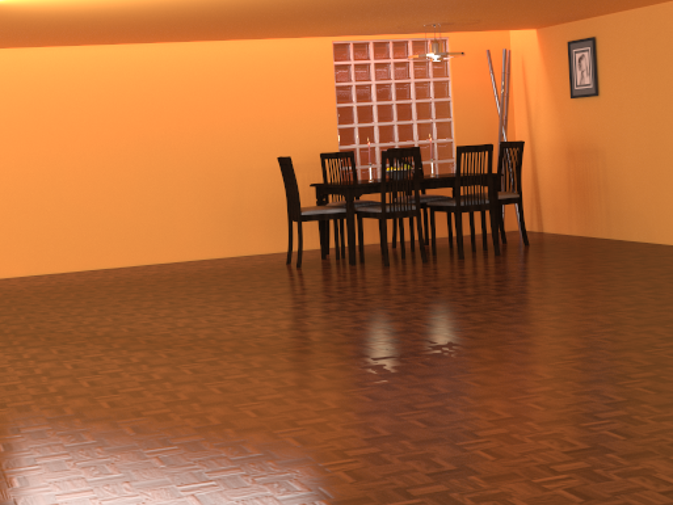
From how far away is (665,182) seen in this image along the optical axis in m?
8.50

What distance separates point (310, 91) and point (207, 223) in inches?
55.0

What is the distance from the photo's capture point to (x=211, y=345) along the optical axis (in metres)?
5.34

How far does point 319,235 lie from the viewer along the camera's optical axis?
8.84 m

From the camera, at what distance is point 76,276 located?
863 cm

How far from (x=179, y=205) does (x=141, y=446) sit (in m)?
5.75

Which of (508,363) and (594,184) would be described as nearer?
(508,363)

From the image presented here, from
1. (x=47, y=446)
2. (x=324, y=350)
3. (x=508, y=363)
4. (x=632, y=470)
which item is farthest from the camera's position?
(x=324, y=350)

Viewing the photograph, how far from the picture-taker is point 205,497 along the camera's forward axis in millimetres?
3060

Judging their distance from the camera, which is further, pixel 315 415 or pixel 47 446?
pixel 315 415

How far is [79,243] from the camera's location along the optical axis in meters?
8.94

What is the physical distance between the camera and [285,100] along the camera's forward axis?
949cm

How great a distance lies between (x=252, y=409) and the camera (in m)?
4.02

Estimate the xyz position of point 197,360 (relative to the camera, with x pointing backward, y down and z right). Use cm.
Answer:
(-500, 46, -60)

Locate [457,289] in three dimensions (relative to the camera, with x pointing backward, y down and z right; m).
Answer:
(-6.80, 0.21, 0.69)

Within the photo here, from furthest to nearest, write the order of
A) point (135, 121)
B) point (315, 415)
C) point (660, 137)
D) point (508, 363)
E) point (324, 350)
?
point (135, 121) → point (660, 137) → point (324, 350) → point (508, 363) → point (315, 415)

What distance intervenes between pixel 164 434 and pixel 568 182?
6480 millimetres

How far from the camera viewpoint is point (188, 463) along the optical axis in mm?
3390

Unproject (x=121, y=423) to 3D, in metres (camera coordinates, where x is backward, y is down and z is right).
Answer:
(-3.92, 0.57, -0.73)

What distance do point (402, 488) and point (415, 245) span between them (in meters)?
6.48

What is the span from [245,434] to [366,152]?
6.31 metres

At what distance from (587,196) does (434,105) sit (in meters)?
1.52
